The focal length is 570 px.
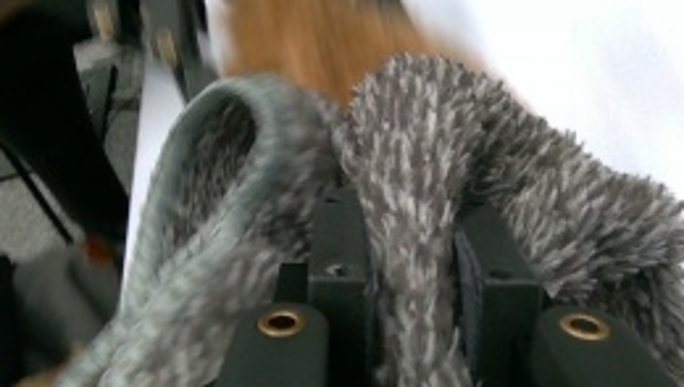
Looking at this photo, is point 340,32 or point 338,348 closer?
point 338,348

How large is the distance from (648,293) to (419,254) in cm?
4.3

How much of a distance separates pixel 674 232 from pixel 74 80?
18.55 inches

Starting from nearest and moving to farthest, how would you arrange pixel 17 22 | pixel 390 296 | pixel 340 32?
pixel 390 296
pixel 340 32
pixel 17 22

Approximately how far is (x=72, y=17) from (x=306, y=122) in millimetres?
329

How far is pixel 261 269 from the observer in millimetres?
96

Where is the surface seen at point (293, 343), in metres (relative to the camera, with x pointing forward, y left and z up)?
(0.066, 0.006, -0.017)

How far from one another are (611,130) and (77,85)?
404 millimetres

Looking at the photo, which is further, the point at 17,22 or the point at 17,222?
the point at 17,222

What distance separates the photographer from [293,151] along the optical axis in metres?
0.109

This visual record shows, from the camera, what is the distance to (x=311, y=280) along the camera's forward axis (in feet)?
0.247

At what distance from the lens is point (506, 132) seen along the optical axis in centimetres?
12.0

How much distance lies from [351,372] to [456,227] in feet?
0.095

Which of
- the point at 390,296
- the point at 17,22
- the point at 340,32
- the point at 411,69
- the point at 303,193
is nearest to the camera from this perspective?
the point at 390,296

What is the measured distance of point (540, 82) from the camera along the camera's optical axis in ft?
0.953

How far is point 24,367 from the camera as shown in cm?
33.2

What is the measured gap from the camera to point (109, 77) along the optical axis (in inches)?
58.48

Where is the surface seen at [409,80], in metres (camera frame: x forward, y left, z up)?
(0.125, -0.015, 0.025)

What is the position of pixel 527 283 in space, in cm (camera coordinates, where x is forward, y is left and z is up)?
(7.3, -2.4, -1.1)

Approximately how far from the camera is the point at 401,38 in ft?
0.543

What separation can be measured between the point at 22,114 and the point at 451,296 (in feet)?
1.513

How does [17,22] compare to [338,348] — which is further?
[17,22]

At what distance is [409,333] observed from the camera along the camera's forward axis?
7.8 centimetres
